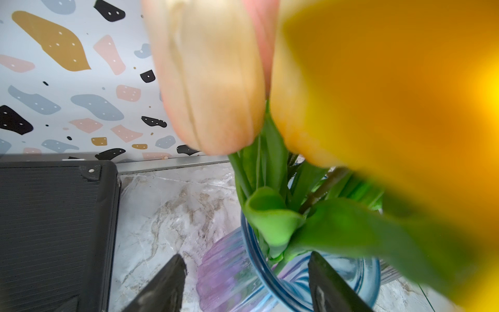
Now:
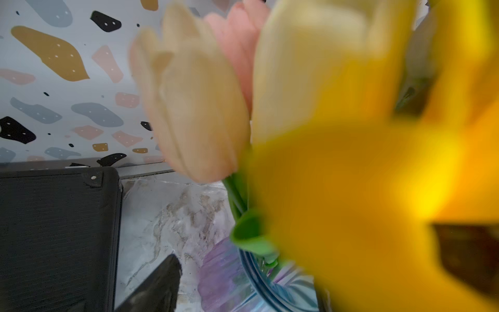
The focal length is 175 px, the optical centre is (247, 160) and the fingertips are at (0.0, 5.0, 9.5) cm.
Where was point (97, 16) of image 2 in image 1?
[101, 5]
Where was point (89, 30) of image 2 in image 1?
[92, 18]
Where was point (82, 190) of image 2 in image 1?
[79, 183]
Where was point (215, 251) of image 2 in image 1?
[215, 249]
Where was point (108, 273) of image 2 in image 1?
[103, 269]
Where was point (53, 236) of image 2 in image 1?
[47, 229]
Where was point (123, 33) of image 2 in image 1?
[127, 24]
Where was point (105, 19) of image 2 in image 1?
[109, 8]
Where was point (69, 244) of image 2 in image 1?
[63, 237]
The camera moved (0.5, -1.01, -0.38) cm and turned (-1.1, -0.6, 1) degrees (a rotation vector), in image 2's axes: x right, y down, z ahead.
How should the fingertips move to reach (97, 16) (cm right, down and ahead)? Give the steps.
Same point in image 1: (101, 5)
Lens distortion: small
Without the rotation = (101, 5) rotated by (1.1, 0.6, -1) degrees = (99, 3)
Parallax in y = 3 - 16 = -13 px
Pixels from centre = 3 - 160 = -157 px
Depth = (focal length · move down - pixels from centre · move ahead) / parallax = (175 · (-1.01) - (-157) · (-0.38)) / (-13) = (-176.75 - 59.66) / (-13) = -236.41 / (-13) = 18.2 cm
Right of the camera ≈ -15.6 cm
Down from the camera ≈ -14.2 cm
Offset = (right, down, depth) - fingertips = (-15.6, -14.2, 18.2) - (0.0, 5.0, 9.5) = (-15.6, -19.2, 8.7) cm
Would the fingertips close on that exact spot? no
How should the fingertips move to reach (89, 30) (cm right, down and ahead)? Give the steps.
Same point in image 1: (92, 18)
Lens distortion: small, but non-square pixels can throw off triangulation
Depth ≈ 18.8 cm
Right of the camera ≈ -17.0 cm
Down from the camera ≈ -13.3 cm
Offset = (right, down, depth) - fingertips = (-17.0, -13.3, 18.8) - (0.0, 5.0, 9.5) = (-17.0, -18.3, 9.3) cm
Would the fingertips close on that exact spot? no
